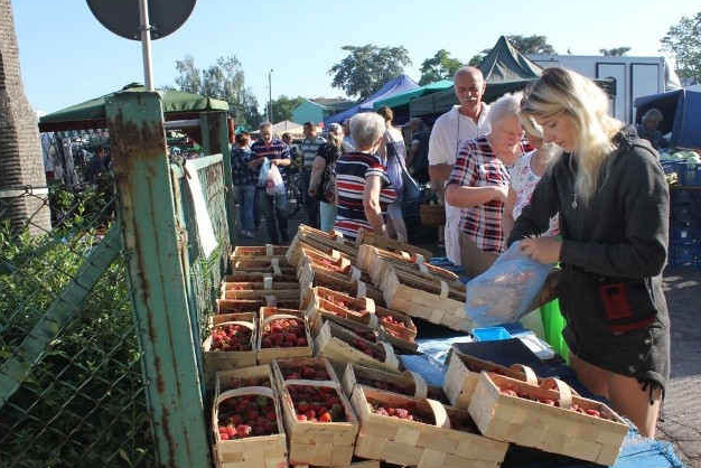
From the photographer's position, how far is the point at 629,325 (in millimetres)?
2135

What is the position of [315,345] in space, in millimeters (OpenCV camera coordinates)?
(-136, 429, 2523)

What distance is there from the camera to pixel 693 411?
13.4 feet

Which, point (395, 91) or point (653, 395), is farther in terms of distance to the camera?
point (395, 91)

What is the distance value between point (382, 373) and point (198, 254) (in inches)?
37.5

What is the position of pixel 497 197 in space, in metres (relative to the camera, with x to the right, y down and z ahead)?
(0.87, -0.22, 3.88)

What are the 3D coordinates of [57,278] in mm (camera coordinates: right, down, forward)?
(-1143, 173, 2558)

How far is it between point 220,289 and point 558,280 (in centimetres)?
180

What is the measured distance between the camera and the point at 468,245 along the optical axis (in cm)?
416

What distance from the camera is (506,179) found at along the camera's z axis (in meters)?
4.02

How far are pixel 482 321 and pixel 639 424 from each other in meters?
0.64

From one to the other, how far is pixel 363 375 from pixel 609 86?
9.22 m

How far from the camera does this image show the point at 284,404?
6.63 ft

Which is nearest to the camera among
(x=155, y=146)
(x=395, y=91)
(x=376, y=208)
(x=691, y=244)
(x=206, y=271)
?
(x=155, y=146)

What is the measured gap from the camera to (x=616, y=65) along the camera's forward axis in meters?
15.3

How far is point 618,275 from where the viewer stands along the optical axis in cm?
206

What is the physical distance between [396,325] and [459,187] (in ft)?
4.20

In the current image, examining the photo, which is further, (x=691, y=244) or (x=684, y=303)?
(x=691, y=244)

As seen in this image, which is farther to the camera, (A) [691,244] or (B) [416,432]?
(A) [691,244]

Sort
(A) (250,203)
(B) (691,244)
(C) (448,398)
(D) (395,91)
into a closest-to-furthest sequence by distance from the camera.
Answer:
(C) (448,398), (B) (691,244), (A) (250,203), (D) (395,91)

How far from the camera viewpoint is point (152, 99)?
180 centimetres

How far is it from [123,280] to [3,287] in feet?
1.35

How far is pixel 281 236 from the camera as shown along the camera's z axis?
1041 centimetres
